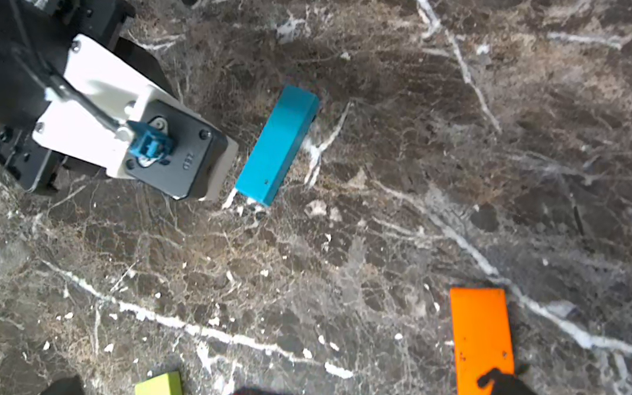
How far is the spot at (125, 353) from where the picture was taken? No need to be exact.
31 centimeters.
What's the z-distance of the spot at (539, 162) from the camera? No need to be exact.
27 centimeters.
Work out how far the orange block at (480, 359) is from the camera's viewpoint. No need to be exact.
24 centimeters.
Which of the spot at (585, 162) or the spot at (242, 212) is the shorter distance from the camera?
The spot at (585, 162).
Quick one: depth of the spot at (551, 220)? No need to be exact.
26 centimeters.
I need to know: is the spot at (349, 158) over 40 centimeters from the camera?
Nope.
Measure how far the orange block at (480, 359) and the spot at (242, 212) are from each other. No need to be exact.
18 centimeters.
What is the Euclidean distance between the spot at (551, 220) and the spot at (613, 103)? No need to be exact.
8 centimeters.
